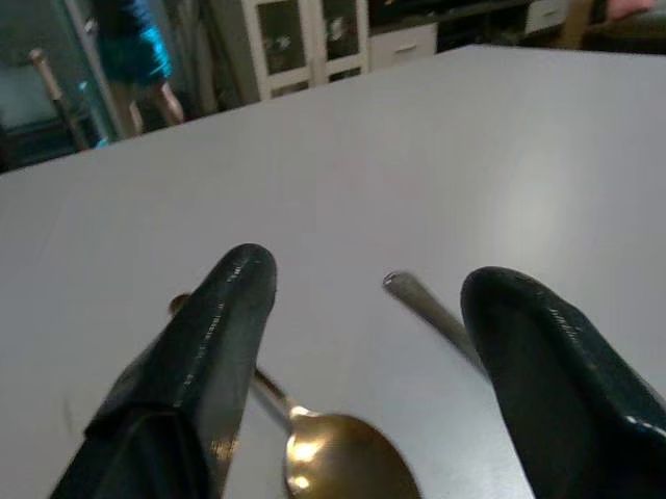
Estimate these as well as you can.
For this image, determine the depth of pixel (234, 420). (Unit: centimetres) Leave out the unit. 7
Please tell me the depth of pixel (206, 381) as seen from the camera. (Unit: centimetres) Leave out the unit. 6
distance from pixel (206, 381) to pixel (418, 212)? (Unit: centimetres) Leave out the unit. 30
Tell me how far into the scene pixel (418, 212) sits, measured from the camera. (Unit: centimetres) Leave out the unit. 35
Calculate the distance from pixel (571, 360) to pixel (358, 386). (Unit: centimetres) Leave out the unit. 15
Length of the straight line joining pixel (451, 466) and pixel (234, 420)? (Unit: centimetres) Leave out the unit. 13
